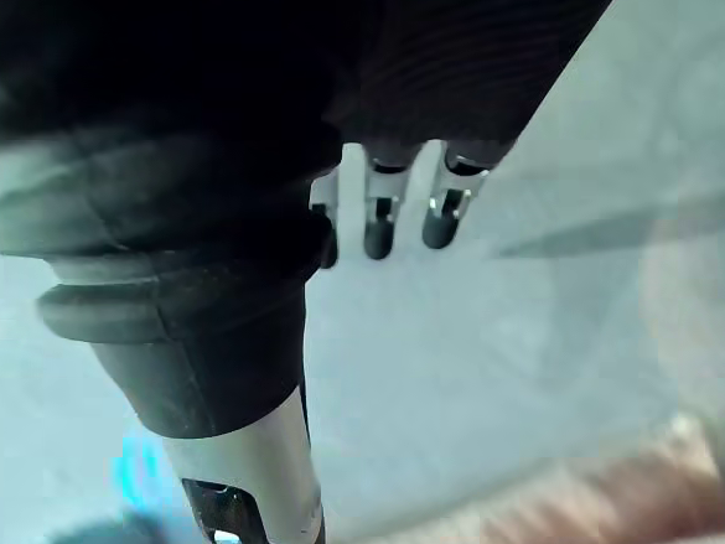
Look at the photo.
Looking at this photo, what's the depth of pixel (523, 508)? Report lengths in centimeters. 23.2 cm
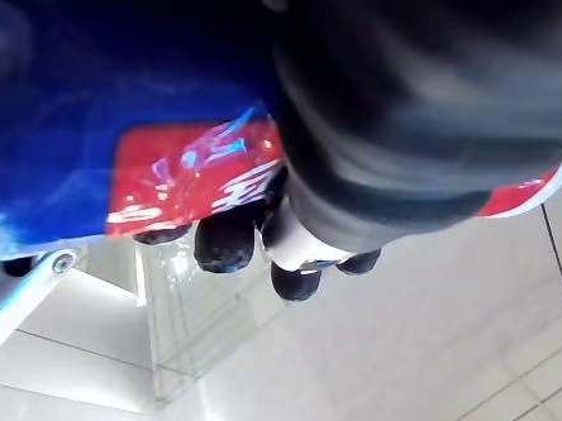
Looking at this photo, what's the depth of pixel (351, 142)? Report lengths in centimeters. 7.9 cm
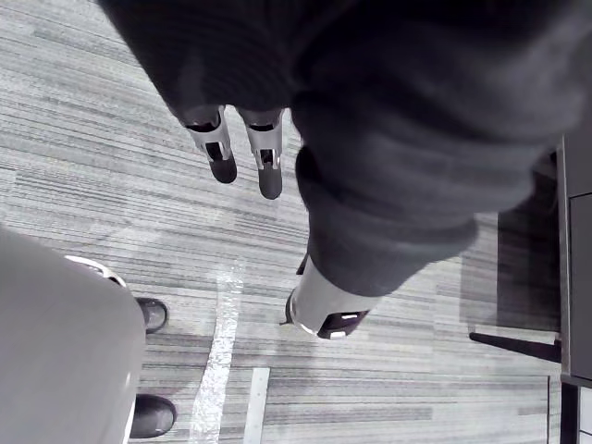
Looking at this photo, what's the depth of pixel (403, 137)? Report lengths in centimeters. 5.5 cm
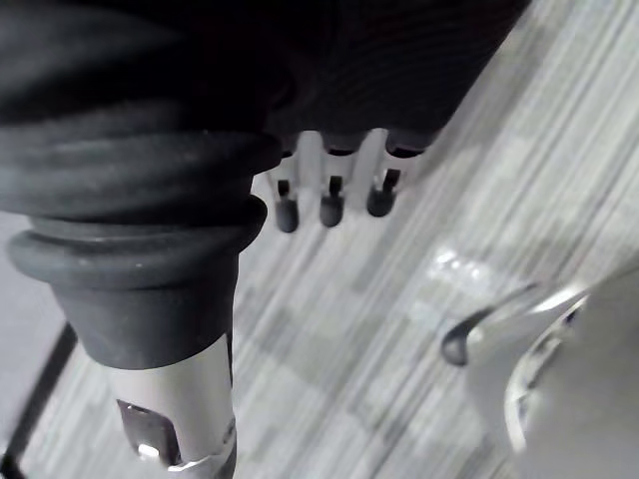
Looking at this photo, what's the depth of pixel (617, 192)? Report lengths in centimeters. 44.3 cm
